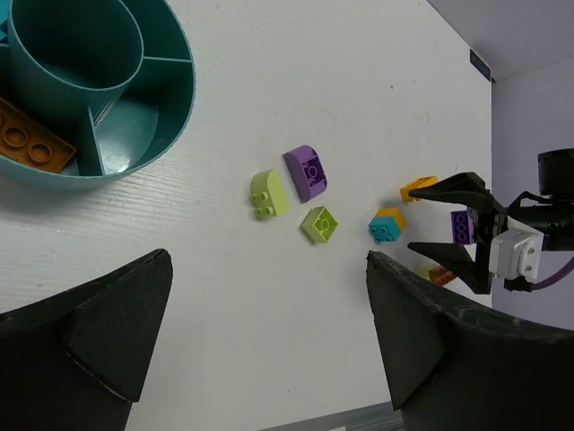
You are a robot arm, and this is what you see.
* **gripper tip distance to the cyan lego brick seen at column 383, row 228 (inches):** 14.6
* **the purple brick seen at column 303, row 163 lateral offset from jaws (inches; positive means right):** 1.2
* **end effector advance needed to reach the purple brick seen at column 303, row 163 (inches):** 8.9
